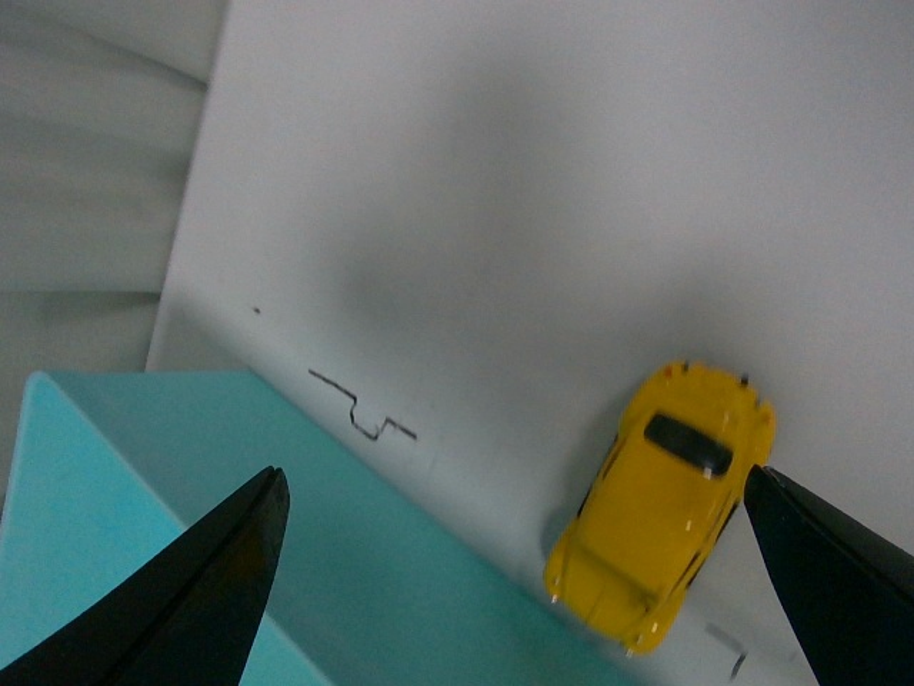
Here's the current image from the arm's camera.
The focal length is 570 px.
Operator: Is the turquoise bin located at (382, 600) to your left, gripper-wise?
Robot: yes
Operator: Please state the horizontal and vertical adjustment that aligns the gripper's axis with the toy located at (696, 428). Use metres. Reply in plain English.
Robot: Move 0.067 m right and 0.041 m down.
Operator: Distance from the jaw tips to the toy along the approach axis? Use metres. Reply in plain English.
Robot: 0.066 m in the pointing direction.
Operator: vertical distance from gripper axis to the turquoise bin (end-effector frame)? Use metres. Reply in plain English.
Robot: Jog 0.106 m down.
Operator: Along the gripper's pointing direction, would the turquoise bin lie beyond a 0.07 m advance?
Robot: no
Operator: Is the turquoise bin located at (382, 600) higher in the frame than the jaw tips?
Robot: No.
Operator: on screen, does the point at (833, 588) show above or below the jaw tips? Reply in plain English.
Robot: The point at (833, 588) appears below the jaw tips in the photo.
